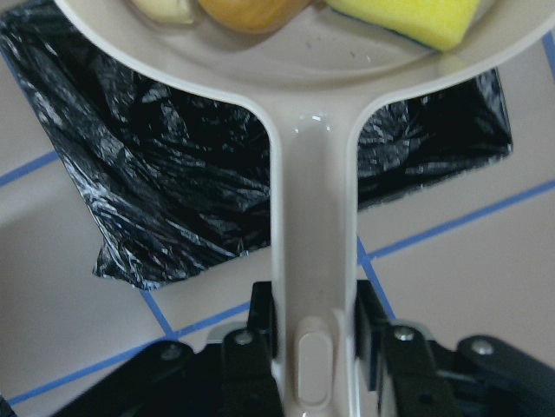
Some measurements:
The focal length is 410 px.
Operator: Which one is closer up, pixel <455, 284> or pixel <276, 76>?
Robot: Pixel <276, 76>.
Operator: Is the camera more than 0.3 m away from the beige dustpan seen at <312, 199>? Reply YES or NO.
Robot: NO.
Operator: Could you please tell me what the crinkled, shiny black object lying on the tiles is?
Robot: A black plastic bag
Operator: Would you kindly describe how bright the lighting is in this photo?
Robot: Fairly dim
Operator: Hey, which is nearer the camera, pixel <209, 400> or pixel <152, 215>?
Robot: Pixel <209, 400>.
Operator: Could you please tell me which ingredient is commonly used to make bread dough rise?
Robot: Yeast
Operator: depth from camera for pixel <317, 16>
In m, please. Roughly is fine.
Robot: 0.19 m.
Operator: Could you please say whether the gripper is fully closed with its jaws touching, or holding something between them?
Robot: Holding something between its jaws
